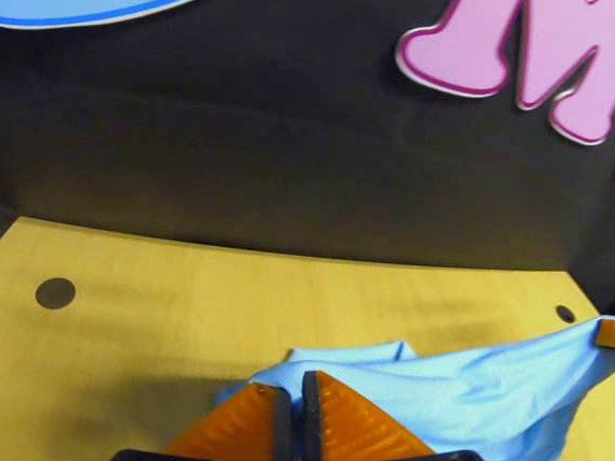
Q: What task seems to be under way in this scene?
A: A piece of cloth is being handled, perhaps to fold it or spread it out.
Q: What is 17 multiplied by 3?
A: 17 multiplied by 3 is 51.
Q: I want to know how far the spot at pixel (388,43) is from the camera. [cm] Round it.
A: About 23cm.
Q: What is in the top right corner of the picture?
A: A pink letter M
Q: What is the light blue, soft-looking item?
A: It is a piece of cloth, possibly a garment.
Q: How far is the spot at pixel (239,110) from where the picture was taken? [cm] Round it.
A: I'd say 28cm.
